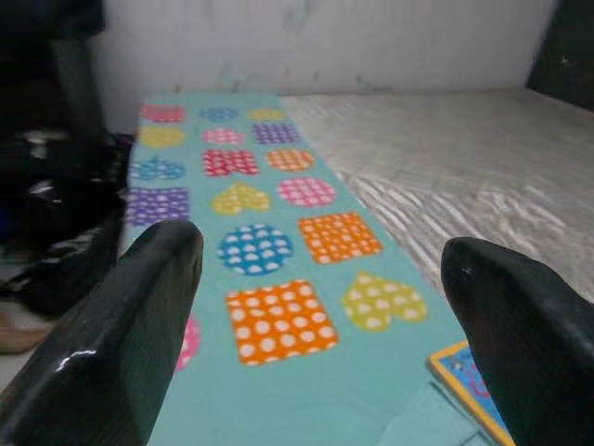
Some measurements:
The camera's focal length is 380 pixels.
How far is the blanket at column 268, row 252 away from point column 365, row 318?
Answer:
18.2 cm.
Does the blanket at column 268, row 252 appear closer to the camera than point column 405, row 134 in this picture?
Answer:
Yes.
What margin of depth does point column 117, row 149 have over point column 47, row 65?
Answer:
14.5 cm.
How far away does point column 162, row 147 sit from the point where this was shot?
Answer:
84.2 cm.
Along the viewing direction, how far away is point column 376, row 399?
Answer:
39.9 cm.
